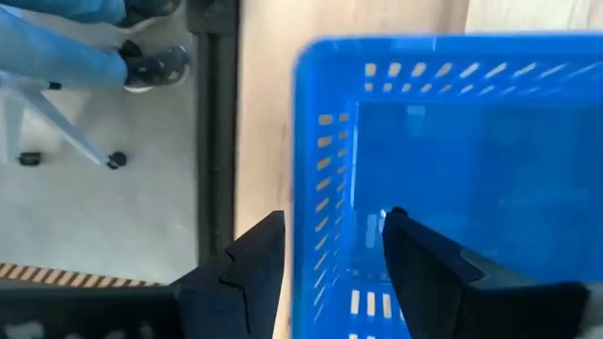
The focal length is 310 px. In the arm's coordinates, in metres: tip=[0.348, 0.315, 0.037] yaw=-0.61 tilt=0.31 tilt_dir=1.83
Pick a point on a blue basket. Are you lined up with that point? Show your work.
Blue basket: pixel (448, 122)
Spot straight below the gripper: (334, 223)
Offset right in the picture ≈ 0.042 m
Offset up in the picture ≈ 0.036 m
Picture right, in the arm's axes = (cos(yaw), sin(yaw)) = (cos(-0.61), sin(-0.61)) = (0.820, -0.573)
Picture up, in the arm's axes = (-sin(yaw), cos(yaw)) = (0.573, 0.820)
Move = offset right · picture right + offset up · picture up = 0.042 · (0.820, -0.573) + 0.036 · (0.573, 0.820) = (0.055, 0.005) m
Goal = tip + move = (0.348, 0.315) + (0.055, 0.005) = (0.403, 0.320) m
Distance to move = √(0.055² + 0.005²) = 0.055 m
Lined up (within 0.02 m)? 0.055 ≥ 0.02, so no
